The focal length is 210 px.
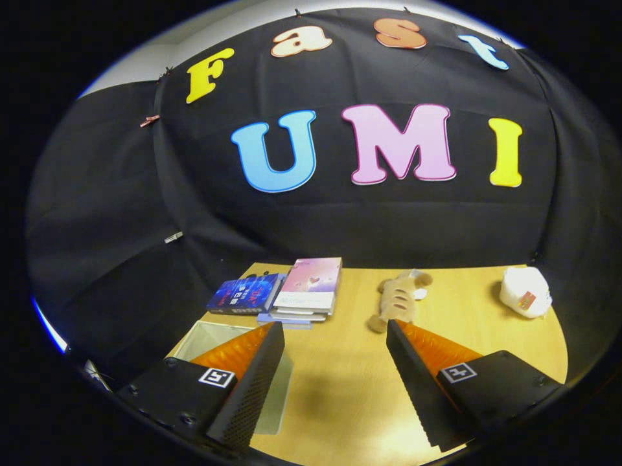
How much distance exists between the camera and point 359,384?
13.56 inches

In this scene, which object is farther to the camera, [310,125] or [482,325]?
[310,125]

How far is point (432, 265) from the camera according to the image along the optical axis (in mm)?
750

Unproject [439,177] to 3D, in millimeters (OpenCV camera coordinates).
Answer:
(427, -225, 604)

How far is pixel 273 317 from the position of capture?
571 millimetres

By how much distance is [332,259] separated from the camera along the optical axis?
0.734m

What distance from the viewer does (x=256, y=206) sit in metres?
0.898

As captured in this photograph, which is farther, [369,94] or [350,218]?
[350,218]

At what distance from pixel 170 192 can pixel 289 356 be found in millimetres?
1065

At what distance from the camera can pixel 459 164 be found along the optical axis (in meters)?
0.558

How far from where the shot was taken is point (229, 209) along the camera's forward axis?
0.961 m

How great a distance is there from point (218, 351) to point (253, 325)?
0.572m

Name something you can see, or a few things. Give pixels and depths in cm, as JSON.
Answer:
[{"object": "tan plush toy", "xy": [398, 298], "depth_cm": 50.3}, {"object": "dark blue book", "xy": [243, 294], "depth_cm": 68.6}, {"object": "wooden table", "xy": [344, 381], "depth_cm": 36.2}, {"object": "pale translucent storage box", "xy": [207, 336], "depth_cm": 42.1}]

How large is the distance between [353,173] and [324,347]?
0.630 metres

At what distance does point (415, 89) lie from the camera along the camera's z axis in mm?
488

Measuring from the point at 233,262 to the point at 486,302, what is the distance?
45.80 inches

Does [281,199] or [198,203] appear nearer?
[281,199]

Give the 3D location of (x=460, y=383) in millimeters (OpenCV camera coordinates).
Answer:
(56, 67, 45)
